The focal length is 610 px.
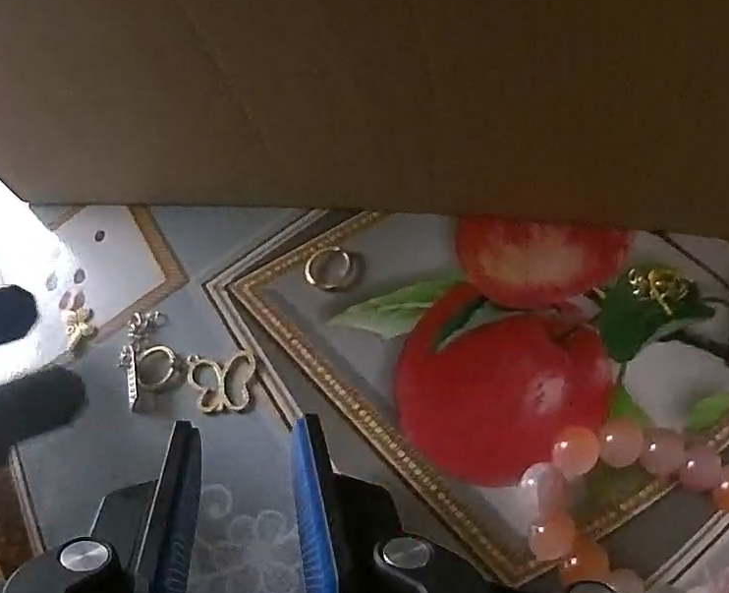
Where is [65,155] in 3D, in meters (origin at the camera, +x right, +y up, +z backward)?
(-0.092, 0.045, -0.169)

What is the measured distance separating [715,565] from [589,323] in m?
0.06

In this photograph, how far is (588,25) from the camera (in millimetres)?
92

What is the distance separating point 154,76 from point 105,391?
0.09 metres

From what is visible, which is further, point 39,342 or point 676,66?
point 39,342

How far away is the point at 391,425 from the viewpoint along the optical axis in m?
0.13

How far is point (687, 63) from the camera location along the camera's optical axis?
92 millimetres

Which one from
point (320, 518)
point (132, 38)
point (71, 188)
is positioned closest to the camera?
point (320, 518)

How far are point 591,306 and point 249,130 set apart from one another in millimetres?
91

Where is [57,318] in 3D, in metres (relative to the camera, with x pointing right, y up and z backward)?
(-0.096, -0.007, -0.173)

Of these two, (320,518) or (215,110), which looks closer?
(320,518)

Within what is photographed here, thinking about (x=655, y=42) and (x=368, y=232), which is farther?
(x=368, y=232)

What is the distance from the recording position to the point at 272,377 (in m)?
0.14

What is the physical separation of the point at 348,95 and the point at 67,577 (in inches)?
4.11

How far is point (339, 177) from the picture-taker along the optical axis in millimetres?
151

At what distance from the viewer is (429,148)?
0.13 meters

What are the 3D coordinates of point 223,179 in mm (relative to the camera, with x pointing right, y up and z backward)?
(-39, 33, -164)

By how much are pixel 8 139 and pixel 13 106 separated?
2.1cm

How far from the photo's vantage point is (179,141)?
151 mm

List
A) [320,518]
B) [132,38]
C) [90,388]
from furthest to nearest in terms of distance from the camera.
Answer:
[90,388]
[132,38]
[320,518]

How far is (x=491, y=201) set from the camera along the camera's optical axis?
14.5 cm

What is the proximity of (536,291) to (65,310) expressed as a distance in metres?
0.14

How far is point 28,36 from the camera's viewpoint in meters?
0.12
